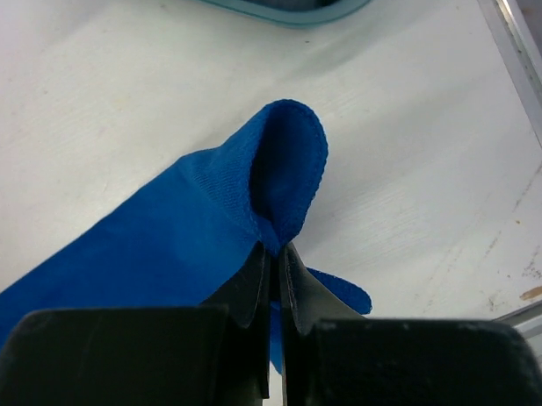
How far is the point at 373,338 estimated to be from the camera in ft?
0.105

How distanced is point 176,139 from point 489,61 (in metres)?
0.311

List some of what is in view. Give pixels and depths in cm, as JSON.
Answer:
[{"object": "blue towel", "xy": [166, 246], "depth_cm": 36.8}]

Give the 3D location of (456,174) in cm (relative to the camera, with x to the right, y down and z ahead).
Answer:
(18.1, -2.7, 33.1)

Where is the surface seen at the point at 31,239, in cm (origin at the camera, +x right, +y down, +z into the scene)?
(-26.7, 4.1, 38.6)

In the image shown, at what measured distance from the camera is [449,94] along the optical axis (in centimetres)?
32.4

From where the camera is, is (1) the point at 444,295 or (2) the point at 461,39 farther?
(1) the point at 444,295

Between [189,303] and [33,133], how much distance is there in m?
0.246

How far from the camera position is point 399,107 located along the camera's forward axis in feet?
1.082

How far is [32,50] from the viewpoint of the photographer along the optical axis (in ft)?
1.183

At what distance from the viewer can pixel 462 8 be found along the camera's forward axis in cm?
31.4

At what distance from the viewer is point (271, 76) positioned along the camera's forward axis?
339 millimetres

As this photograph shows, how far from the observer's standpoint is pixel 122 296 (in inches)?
14.88

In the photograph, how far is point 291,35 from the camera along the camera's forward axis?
33.3 cm

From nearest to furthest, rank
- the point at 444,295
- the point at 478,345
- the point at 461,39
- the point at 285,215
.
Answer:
1. the point at 478,345
2. the point at 285,215
3. the point at 461,39
4. the point at 444,295

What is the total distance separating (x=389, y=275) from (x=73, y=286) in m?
0.343

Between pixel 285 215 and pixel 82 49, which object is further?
pixel 82 49

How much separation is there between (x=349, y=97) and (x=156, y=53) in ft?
0.644
